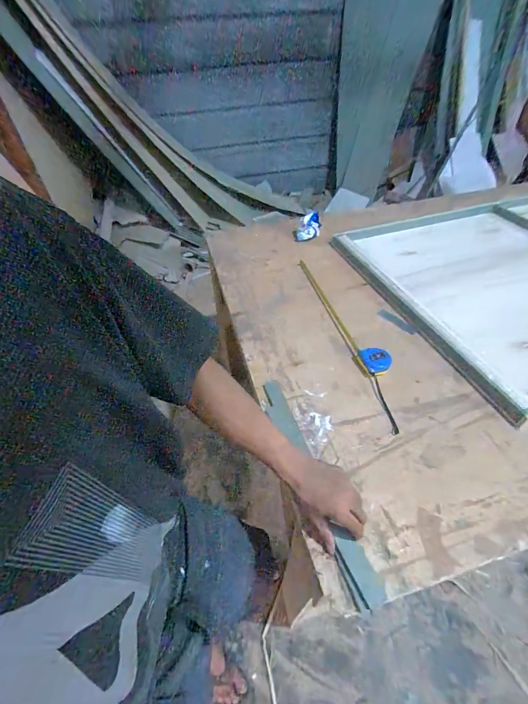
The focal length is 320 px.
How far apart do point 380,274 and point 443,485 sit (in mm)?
653

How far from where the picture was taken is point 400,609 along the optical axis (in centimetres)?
110.6

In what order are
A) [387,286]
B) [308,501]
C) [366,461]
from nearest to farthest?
[308,501], [366,461], [387,286]

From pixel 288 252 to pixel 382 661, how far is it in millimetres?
1331

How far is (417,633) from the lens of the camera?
104.2 cm

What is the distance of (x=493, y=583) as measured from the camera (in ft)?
3.600

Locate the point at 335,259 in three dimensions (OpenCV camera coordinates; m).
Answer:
(0.238, -0.305, 1.073)

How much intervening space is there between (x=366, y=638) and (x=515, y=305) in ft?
3.668

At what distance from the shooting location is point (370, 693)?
37.31 inches

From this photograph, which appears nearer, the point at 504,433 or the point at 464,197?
the point at 504,433

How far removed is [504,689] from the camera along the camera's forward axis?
3.085ft

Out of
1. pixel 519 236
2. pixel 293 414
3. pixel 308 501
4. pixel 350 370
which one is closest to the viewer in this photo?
pixel 308 501

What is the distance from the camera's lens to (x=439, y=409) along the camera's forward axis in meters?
0.673

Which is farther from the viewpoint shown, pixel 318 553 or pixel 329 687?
pixel 329 687

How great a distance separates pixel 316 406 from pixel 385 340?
0.278 m

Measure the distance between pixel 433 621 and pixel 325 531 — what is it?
972 millimetres

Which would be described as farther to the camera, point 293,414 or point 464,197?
point 464,197

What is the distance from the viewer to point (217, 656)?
97.8 cm

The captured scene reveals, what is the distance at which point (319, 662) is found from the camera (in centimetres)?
99.7

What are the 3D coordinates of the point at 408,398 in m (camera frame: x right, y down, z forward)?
(0.319, 0.102, 0.715)

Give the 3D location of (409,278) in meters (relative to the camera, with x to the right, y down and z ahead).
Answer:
(0.455, -0.229, 1.010)

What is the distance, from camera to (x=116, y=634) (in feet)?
0.823

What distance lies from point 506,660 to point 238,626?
81.3cm
